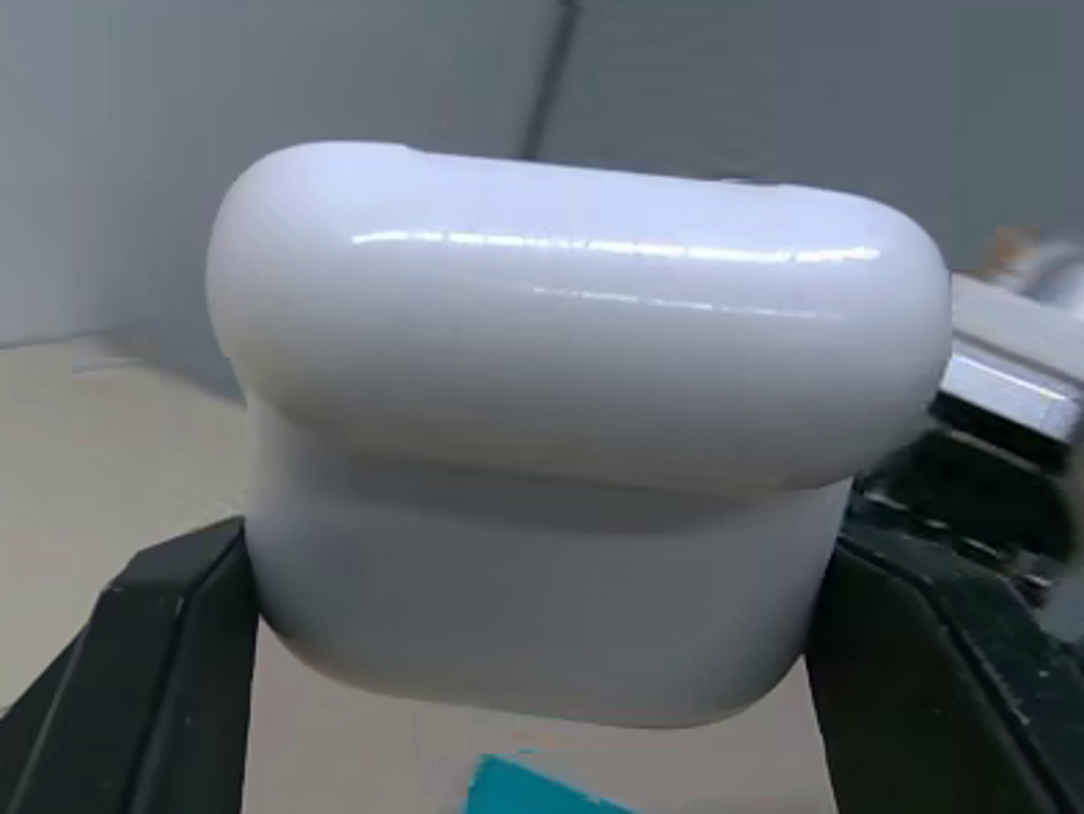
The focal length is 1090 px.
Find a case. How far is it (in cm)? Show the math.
Location: (576, 463)
Opposite edges: (252, 409), (862, 472)
Size in the image = sqrt((862 - 252)**2 + (472 - 409)**2) = 613 px
Physical size ~ 4.6 cm
Distance = focal length * physical size / size in the image = 1090 * 4.6 / 613 = 8.2 cm
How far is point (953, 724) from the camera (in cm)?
7.0
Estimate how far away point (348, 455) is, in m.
0.08
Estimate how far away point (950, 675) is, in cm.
7.2
